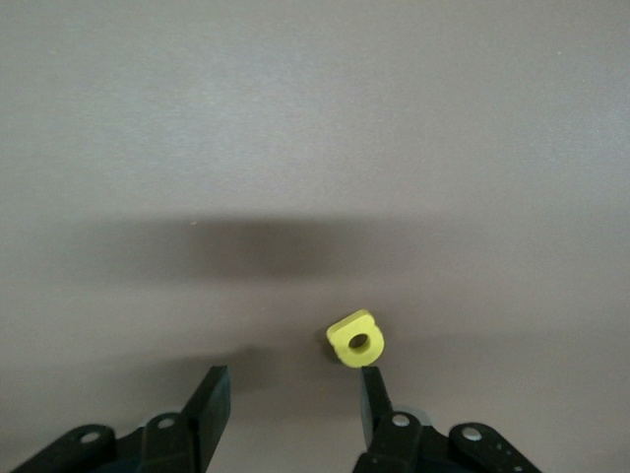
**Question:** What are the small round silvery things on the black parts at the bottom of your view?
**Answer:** Screw or bolt heads

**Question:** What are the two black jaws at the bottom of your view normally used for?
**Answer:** Grasping and holding objects

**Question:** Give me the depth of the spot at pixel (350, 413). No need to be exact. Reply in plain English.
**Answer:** The spot at pixel (350, 413) has a depth from the camera of 203 mm.

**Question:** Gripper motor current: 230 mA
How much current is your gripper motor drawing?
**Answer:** My gripper motor is drawing 230 mA.

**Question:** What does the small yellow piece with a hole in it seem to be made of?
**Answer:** It seems to be made of plastic or foam.

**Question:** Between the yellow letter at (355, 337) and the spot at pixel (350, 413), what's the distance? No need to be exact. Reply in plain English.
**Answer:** The estimated distance from the spot at pixel (350, 413) to the yellow letter at (355, 337) is 43 mm.

